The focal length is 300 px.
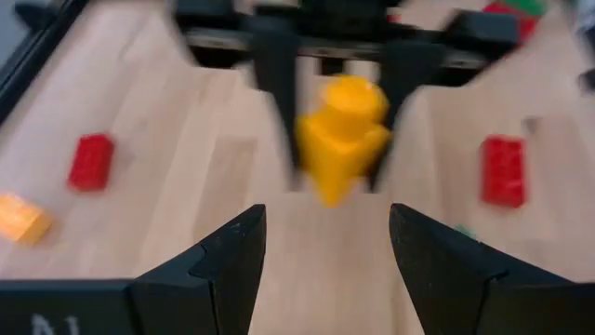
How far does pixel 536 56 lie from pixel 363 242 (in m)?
0.316

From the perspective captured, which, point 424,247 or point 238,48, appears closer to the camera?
point 424,247

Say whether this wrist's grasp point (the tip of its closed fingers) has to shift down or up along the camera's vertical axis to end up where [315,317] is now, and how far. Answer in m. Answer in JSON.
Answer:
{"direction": "down", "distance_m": 0.104}

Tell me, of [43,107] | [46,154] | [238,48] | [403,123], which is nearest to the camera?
[238,48]

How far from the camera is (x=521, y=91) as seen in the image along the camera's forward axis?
0.336 metres

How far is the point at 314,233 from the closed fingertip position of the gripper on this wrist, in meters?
0.178

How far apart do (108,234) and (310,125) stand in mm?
264

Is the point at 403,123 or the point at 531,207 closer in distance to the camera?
the point at 531,207

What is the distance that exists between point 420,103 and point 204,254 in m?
0.330

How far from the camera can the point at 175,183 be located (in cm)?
32.5

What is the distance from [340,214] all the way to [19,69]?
48.9 cm

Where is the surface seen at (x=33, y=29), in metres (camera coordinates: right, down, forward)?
(-0.422, -0.223, 0.473)

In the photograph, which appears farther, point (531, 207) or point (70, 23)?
point (70, 23)

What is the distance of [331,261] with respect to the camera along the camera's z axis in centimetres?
27.0

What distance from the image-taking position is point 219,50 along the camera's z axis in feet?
0.570

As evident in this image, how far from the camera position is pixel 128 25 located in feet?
1.546

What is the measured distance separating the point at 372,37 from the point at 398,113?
0.045m

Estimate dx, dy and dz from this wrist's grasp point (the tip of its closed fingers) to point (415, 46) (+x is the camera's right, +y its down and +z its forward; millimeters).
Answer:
(52, -85, 52)

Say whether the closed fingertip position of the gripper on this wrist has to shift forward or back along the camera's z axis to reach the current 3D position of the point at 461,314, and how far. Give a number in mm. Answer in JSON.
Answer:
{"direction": "back", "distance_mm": 43}

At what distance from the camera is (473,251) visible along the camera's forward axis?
0.226ft

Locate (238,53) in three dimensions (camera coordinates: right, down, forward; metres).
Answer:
(-0.036, -0.069, 0.176)

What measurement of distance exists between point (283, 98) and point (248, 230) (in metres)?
0.098

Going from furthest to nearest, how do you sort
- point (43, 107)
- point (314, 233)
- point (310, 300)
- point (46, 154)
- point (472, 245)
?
point (43, 107)
point (46, 154)
point (314, 233)
point (310, 300)
point (472, 245)

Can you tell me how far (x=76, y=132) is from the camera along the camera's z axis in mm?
375

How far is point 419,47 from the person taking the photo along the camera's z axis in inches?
6.35

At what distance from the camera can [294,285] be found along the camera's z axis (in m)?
0.263

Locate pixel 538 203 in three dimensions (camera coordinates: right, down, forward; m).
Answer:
(0.220, 0.031, 0.275)
